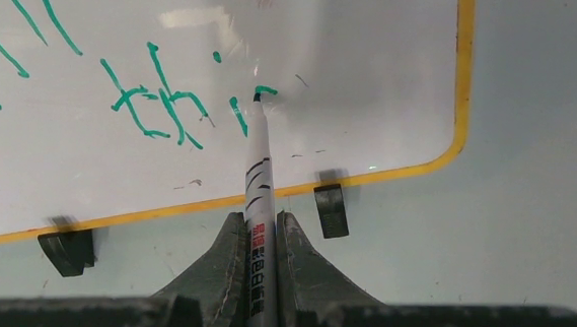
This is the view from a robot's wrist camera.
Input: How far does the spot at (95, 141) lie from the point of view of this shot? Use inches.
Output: 8.0 inches
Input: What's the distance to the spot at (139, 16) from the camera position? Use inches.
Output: 6.5 inches
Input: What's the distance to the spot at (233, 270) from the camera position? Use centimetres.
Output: 9.1 centimetres
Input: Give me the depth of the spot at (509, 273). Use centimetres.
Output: 22.1 centimetres
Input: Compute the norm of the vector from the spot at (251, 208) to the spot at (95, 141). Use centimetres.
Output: 11.0 centimetres
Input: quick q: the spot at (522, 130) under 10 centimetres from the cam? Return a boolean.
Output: false
